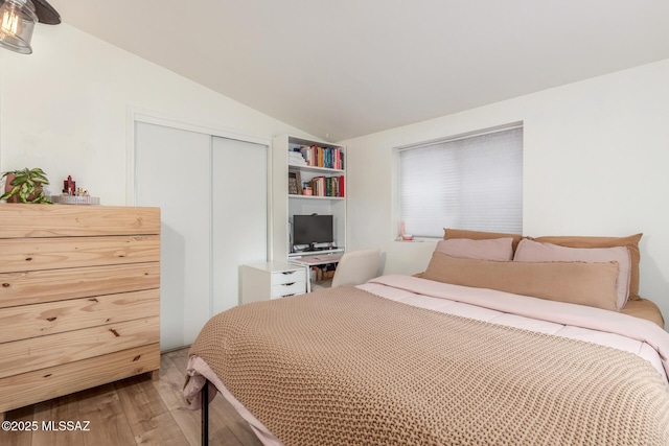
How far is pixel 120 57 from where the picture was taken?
266 centimetres

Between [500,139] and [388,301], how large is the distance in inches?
72.0

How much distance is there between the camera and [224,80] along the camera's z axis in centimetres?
294

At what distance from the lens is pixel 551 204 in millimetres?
2418

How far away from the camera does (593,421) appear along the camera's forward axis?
0.76 metres

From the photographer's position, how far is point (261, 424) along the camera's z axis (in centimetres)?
116

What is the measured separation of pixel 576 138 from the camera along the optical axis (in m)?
2.29

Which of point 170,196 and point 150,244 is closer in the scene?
point 150,244

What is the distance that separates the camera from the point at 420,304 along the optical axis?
1824 mm

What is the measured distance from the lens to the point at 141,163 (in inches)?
109

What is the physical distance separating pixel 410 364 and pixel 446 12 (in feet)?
5.95

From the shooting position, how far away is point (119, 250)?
221 centimetres

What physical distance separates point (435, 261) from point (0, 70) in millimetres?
3175

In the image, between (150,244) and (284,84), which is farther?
(284,84)

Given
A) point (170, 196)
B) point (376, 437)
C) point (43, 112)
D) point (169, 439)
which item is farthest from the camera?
point (170, 196)

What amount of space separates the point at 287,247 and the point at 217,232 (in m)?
0.69

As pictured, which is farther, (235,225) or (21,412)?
(235,225)

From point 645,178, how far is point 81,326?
354 cm

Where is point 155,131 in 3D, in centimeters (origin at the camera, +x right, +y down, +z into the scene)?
(-150, -77, 283)

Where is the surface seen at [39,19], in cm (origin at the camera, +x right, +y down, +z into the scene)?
(-157, -109, 180)

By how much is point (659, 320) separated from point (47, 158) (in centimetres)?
379

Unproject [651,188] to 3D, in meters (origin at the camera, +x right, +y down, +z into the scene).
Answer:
(1.90, -0.21, 2.02)

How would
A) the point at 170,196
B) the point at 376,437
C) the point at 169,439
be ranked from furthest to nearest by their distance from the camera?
the point at 170,196 → the point at 169,439 → the point at 376,437
